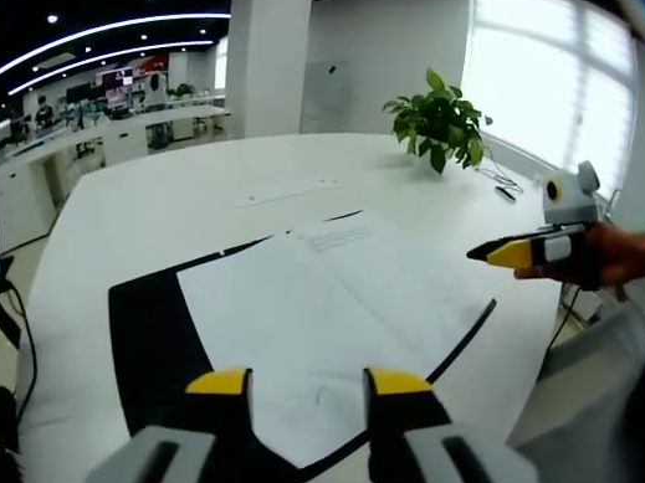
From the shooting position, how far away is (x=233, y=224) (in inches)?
17.74

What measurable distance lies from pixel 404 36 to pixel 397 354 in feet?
10.014

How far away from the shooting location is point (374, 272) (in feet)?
1.201

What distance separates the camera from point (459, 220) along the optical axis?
0.582m

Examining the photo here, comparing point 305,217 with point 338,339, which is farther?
point 305,217

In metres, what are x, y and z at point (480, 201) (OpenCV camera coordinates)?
(0.517, -0.132, 0.739)

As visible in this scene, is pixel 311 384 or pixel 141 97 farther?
pixel 141 97

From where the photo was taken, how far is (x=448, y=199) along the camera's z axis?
693 mm

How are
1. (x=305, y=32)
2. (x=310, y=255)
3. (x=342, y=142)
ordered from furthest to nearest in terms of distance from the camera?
(x=305, y=32) > (x=342, y=142) > (x=310, y=255)

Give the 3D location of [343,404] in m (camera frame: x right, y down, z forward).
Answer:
(0.021, 0.149, 0.207)

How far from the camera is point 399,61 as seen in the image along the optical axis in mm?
2237

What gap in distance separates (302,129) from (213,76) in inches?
179.61

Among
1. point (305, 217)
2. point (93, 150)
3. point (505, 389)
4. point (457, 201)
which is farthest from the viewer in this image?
point (93, 150)

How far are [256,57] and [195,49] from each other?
515.0 cm

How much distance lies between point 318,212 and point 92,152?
5688 millimetres

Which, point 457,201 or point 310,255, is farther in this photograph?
point 457,201

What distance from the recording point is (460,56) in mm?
1764

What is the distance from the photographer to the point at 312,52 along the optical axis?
301.4 cm

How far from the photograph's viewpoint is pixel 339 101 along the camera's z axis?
3000 millimetres

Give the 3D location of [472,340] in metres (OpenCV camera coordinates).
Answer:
(0.199, 0.127, 0.284)

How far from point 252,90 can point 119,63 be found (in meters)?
5.595

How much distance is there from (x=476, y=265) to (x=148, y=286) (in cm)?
54.4

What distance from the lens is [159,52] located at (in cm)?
455.0
